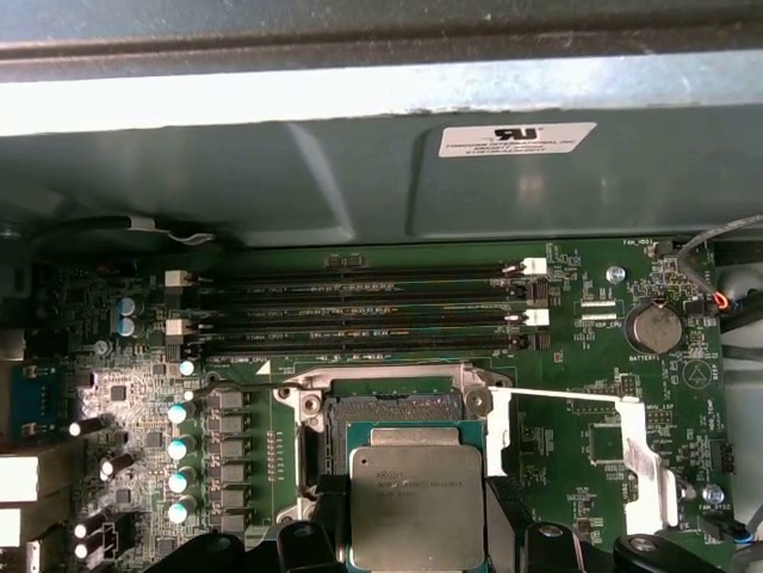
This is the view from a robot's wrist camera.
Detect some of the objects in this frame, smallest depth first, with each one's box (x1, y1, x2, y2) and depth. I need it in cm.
1. black memory slot: [204, 334, 546, 357], 19.1 cm
2. green motherboard: [27, 238, 733, 571], 19.5 cm
3. black memory slot: [203, 309, 505, 334], 20.2 cm
4. black memory slot: [205, 265, 504, 288], 20.4 cm
5. black memory slot: [201, 301, 516, 326], 20.9 cm
6. black memory slot: [201, 290, 511, 312], 20.9 cm

